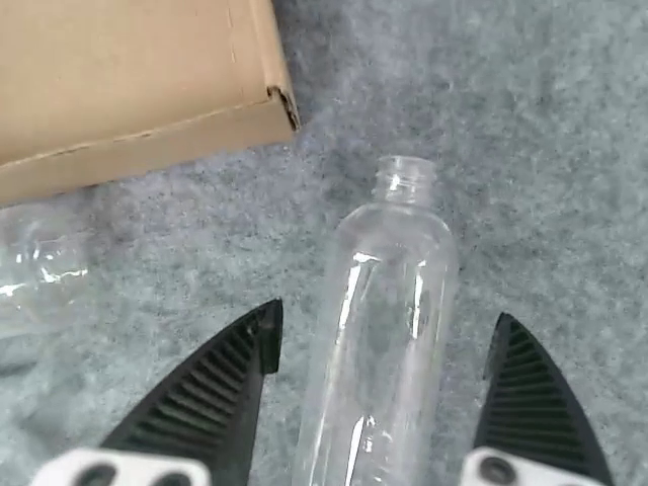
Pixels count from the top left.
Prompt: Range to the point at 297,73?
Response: 169 mm.

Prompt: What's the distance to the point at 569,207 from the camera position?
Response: 168 mm.

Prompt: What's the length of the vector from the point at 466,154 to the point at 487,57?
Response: 35 mm.

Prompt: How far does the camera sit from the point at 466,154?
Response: 168 mm.

